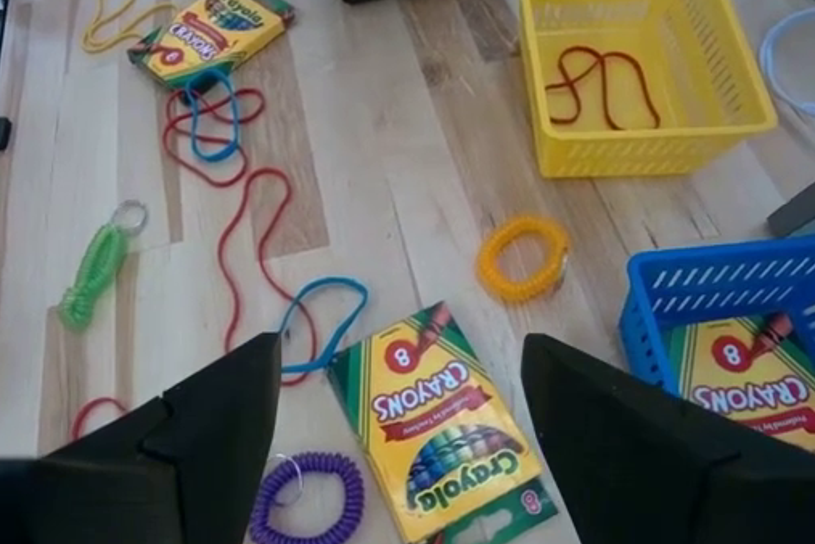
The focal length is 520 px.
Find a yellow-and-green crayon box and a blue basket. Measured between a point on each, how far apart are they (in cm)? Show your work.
Yellow-and-green crayon box: at (450, 454), depth ≈ 24.8 cm
Blue basket: at (796, 276), depth ≈ 24.4 cm
Gap across the image ≈ 18.4 cm
Depth gap = 24.8 − 24.4 = 0.4 cm
Straight-line distance = √(gap across the image² + depth gap²) = √(18.4² + 0.4²) = 18.4 cm
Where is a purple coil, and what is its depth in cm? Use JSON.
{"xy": [317, 462], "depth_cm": 25.6}
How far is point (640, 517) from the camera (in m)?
0.069
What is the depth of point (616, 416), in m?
0.073
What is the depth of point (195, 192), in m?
0.345
